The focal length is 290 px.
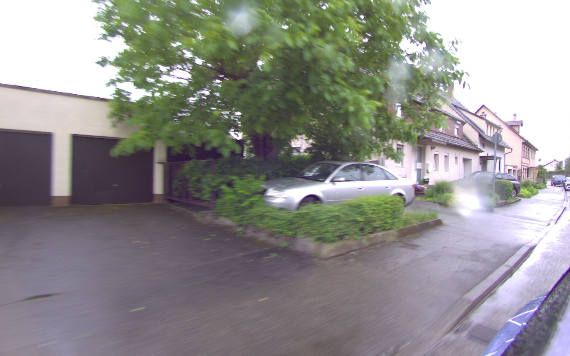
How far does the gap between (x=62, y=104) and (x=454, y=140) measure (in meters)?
20.0

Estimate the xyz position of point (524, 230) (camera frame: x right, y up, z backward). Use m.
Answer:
(6.58, -1.46, -7.98)

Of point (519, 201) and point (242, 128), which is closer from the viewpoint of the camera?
point (242, 128)

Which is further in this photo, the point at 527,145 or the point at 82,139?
the point at 527,145

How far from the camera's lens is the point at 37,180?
8.74 m

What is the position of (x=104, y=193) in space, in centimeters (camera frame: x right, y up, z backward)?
(-586, -60, -980)

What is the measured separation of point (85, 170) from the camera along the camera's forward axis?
9.47m

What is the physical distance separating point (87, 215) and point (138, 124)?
3201mm

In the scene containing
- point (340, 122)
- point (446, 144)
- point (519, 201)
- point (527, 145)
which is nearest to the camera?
point (340, 122)

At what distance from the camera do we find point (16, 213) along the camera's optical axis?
7703mm

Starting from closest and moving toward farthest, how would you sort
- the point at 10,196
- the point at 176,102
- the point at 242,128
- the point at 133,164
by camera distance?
the point at 176,102 < the point at 242,128 < the point at 10,196 < the point at 133,164

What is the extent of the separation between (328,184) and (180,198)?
4875 millimetres

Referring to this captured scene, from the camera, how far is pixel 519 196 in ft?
54.2

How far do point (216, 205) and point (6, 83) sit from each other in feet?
22.3

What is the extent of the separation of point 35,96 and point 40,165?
196cm

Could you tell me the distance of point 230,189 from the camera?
6540 mm

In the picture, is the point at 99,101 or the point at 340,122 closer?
the point at 340,122

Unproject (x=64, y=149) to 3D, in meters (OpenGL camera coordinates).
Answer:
(-6.59, 0.73, -8.98)

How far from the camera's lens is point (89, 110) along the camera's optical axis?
932 centimetres

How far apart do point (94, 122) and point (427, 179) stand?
15.4m

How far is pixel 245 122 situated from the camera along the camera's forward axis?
8606mm

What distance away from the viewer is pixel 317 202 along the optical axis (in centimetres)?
565

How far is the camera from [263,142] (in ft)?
29.3
